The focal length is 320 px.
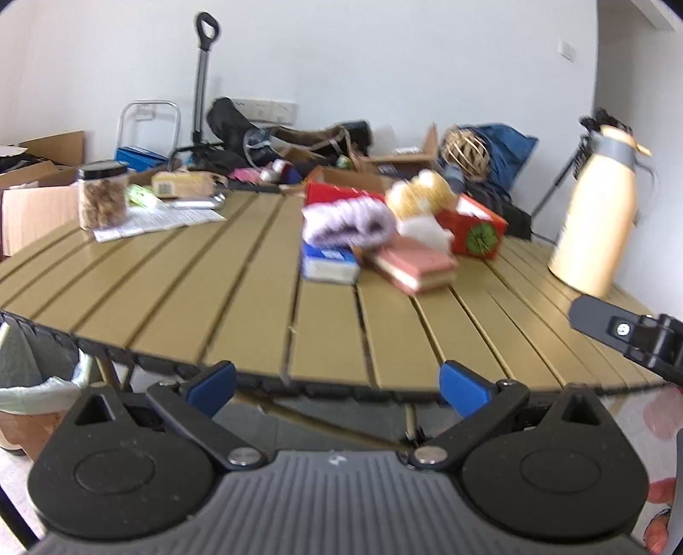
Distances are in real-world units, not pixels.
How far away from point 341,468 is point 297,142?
1.15 meters

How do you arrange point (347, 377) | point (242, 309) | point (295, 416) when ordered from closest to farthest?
1. point (347, 377)
2. point (242, 309)
3. point (295, 416)

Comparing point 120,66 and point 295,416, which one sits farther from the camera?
point 120,66

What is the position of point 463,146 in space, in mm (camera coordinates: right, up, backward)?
(457, 509, -1033)

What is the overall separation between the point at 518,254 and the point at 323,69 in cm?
97.0

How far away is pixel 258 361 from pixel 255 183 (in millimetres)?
628

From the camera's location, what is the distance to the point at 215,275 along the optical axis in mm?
312

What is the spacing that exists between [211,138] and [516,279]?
3.646 ft

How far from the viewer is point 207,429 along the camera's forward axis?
6.8 cm

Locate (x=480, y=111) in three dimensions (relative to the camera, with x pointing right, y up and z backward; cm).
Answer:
(59.2, 72.8, -109.7)

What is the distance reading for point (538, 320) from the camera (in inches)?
13.24

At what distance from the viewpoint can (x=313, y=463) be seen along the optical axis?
5.8 cm

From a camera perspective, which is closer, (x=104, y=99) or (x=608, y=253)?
(x=608, y=253)

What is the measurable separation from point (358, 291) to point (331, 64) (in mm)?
1084

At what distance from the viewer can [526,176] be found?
1220 mm

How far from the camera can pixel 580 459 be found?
47 mm

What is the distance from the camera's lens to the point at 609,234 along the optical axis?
1.330 feet

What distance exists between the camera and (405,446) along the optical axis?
1.176 feet

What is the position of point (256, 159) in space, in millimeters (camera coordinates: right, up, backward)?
(-286, 432, -1009)

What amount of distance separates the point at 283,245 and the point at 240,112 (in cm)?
94.6

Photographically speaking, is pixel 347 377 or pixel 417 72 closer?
pixel 347 377

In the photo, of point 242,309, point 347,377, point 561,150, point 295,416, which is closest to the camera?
point 347,377

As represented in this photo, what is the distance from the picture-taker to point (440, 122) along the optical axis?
1121 mm
